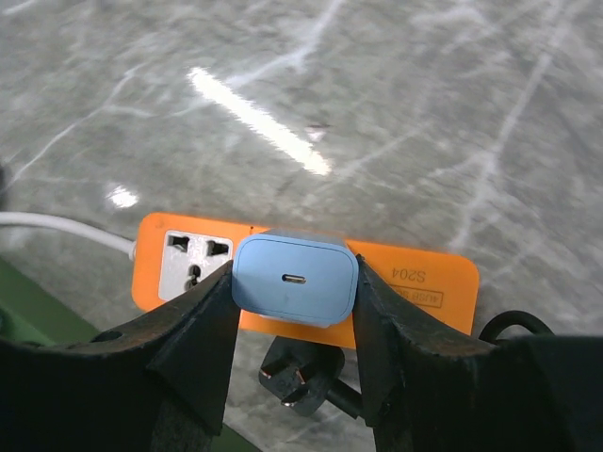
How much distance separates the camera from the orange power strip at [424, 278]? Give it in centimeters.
~16.6 centimetres.
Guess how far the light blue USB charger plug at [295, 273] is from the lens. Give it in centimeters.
~12.7 centimetres.
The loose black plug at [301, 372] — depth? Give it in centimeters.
~16.9 centimetres.
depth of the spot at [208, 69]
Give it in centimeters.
~20.2 centimetres.
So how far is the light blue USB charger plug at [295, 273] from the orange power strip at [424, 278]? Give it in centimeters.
~6.9 centimetres.
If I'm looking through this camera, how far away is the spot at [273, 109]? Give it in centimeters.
~19.9 centimetres.
